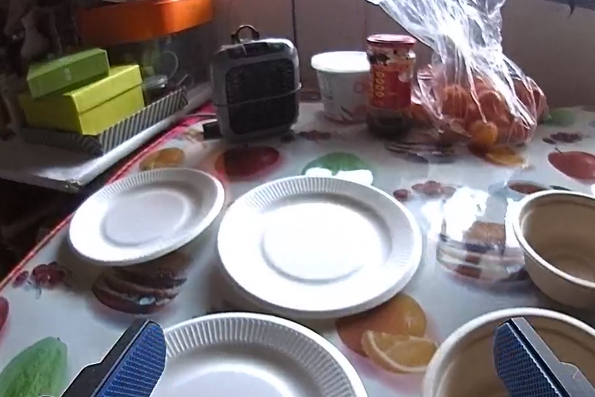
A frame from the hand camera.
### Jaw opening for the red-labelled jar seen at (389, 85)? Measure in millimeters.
54 mm

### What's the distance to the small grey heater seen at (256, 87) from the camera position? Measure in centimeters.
49.7 cm

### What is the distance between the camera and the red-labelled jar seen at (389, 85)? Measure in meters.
0.496 m

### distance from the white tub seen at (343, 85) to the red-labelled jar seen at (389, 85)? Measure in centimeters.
7.9 cm

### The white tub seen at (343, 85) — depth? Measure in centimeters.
54.7 cm

